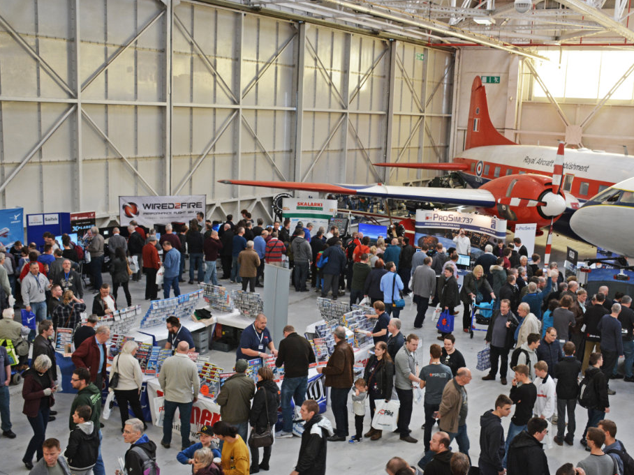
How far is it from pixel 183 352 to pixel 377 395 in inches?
104

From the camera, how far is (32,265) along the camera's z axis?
1216cm

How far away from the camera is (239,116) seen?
71.6ft

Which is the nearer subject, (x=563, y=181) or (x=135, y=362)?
(x=135, y=362)

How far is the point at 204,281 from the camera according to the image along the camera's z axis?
53.9 feet

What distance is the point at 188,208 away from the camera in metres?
18.3

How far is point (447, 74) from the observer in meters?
33.0

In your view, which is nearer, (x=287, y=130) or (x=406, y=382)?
(x=406, y=382)

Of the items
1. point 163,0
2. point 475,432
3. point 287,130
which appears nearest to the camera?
point 475,432

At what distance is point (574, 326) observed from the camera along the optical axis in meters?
11.0

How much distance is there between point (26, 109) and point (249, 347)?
10.3 m

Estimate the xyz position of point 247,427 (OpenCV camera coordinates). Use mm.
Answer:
(-803, 2212, 7817)

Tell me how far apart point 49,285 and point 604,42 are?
25.4 m

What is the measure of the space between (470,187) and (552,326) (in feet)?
59.0

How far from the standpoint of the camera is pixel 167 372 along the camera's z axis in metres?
8.17

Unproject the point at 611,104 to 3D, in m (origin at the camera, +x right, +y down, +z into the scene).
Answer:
(13.06, -5.92, 29.27)

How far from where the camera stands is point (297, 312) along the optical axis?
14.8m

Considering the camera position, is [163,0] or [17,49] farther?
[163,0]

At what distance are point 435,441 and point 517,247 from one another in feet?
37.3

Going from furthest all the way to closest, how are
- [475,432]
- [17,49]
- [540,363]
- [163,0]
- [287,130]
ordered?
[287,130] > [163,0] > [17,49] > [475,432] > [540,363]

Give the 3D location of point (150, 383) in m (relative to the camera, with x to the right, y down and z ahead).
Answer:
(-2.21, 1.95, 9.03)

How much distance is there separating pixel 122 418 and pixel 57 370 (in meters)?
1.87

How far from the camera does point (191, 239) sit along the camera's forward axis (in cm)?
1615
